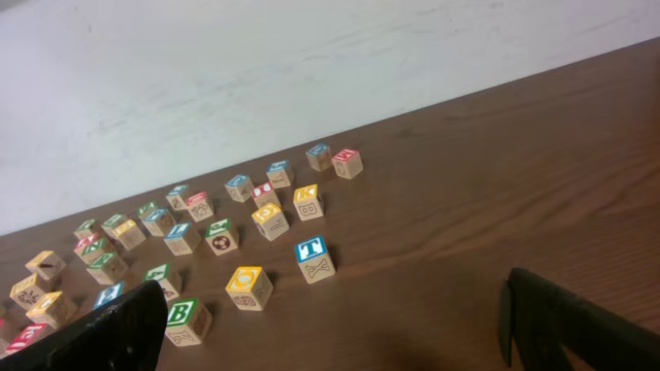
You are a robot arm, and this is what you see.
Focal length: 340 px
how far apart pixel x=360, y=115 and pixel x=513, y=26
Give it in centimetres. approx 28.1 centimetres
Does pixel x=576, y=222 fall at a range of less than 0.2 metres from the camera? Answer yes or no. No
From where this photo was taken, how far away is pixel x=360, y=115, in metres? It's about 0.603 metres away.
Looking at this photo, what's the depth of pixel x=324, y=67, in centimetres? Looks like 55.8 centimetres.
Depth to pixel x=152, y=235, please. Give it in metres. 0.510 metres from the camera.
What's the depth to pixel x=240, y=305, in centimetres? Looks like 32.6 centimetres.
